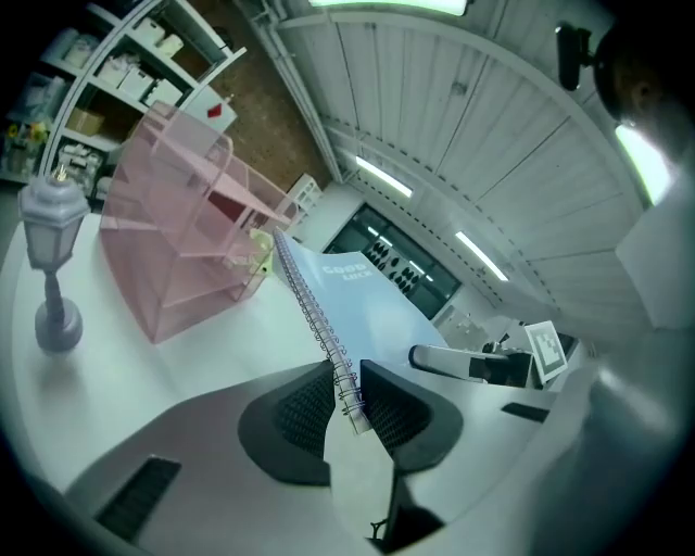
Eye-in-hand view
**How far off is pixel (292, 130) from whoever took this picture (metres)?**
Approx. 2.31m.

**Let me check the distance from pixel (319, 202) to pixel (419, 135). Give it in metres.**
Approx. 3.21m.

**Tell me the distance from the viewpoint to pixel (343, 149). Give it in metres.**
Approx. 3.12m.

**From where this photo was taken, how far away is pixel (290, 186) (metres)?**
Approx. 3.33m.

